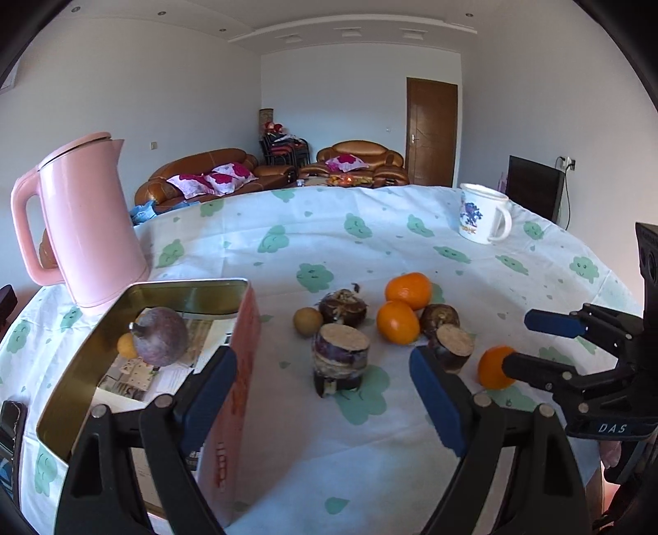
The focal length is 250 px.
more distant: point (251, 190) or point (415, 78): Point (415, 78).
point (235, 185) distance to camera: 2486 millimetres.
viewer distance to point (487, 197): 345 millimetres.
